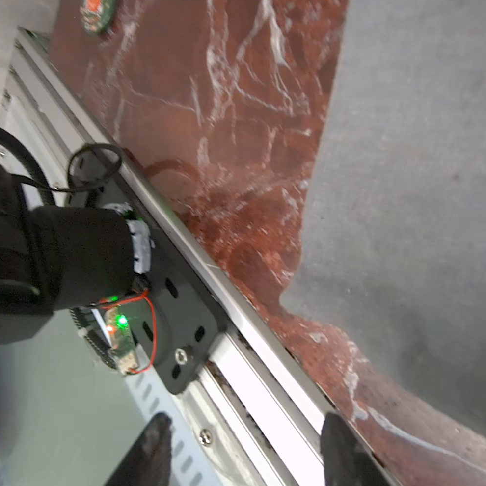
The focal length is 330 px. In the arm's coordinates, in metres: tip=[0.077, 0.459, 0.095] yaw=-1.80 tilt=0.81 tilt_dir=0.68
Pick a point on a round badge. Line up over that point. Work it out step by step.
Round badge: at (98, 2)
Where the gripper would land: (349, 351)
Gap right in the picture ~ -0.202 m
Gap up in the picture ~ 0.233 m
Picture right, in the arm's axes = (cos(yaw), sin(yaw)) = (cos(-1.80), sin(-1.80)) = (-0.227, -0.974)
Picture up, in the arm's axes = (-sin(yaw), cos(yaw)) = (0.974, -0.227)
Move = gap right * picture right + gap up * picture up = -0.202 * (-0.227, -0.974) + 0.233 * (0.974, -0.227) = (0.273, 0.144) m
Target = tip + move = (0.077, 0.459) + (0.273, 0.144) = (0.350, 0.603) m
Distance to move = sqrt(0.273**2 + 0.144**2) = 0.309 m
Already lined up (within 0.02 m)? 0.309 >= 0.02, so no
